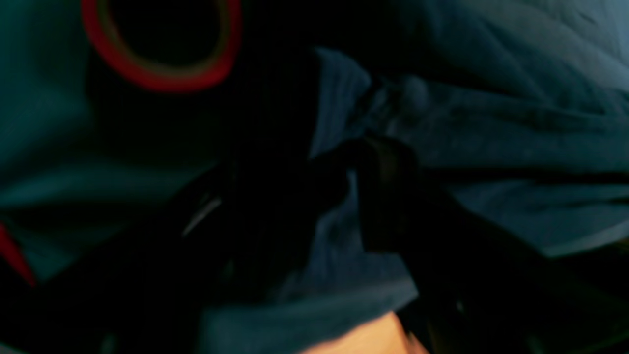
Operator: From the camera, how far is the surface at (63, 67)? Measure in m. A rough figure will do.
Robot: ~0.09 m.
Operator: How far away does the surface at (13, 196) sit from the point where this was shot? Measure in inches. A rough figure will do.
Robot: ~4 in.
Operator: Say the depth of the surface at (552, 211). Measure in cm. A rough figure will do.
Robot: ~18 cm.
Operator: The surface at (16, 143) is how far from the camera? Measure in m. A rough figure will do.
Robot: ~0.09 m.
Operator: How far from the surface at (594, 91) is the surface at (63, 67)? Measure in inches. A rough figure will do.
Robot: ~11 in.
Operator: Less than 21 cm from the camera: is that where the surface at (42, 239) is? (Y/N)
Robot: Y.
